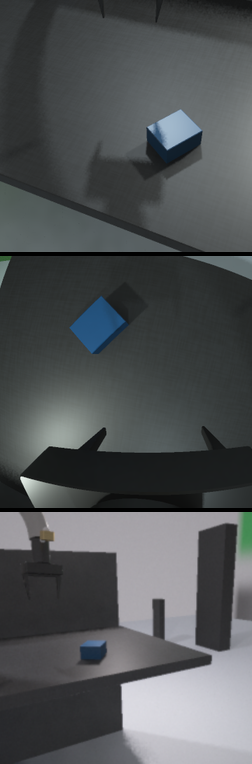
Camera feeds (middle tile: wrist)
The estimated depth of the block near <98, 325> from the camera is 284 millimetres.
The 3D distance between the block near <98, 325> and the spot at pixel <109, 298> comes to 68 millimetres.
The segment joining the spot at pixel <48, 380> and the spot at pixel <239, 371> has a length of 366 millimetres.
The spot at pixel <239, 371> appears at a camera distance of 295 millimetres.
